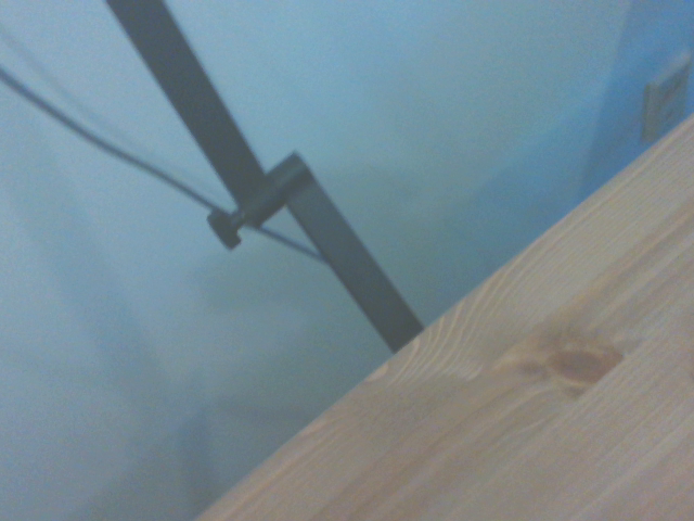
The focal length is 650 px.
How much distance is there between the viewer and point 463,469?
0.332 metres

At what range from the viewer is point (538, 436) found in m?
0.331

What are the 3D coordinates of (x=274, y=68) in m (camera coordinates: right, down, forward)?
(-0.052, -0.152, 0.503)

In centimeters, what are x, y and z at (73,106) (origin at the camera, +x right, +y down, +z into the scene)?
(-18.1, -10.8, 44.4)

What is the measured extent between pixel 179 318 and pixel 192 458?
212 millimetres

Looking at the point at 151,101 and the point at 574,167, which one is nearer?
the point at 151,101

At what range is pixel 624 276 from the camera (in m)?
0.363

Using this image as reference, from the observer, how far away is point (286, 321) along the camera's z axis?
69.8 cm

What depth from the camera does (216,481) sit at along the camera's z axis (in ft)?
2.587

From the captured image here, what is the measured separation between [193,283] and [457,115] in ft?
0.995

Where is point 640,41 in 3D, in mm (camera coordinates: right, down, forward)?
(337, -257, 751)

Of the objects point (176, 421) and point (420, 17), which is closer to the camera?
point (420, 17)

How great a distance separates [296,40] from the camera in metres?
0.498

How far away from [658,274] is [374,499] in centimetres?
19.4

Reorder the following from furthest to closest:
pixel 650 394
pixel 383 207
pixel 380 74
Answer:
pixel 383 207, pixel 380 74, pixel 650 394

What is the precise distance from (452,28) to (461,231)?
259 mm

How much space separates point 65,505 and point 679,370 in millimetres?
582

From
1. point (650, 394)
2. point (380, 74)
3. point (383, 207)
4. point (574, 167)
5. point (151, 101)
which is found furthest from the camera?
point (574, 167)

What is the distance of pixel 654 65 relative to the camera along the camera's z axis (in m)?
0.791

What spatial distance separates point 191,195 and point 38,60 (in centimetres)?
15.0

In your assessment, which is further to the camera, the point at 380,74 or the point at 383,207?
the point at 383,207

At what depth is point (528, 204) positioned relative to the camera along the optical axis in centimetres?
81.3

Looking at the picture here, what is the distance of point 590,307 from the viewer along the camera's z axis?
1.177 feet
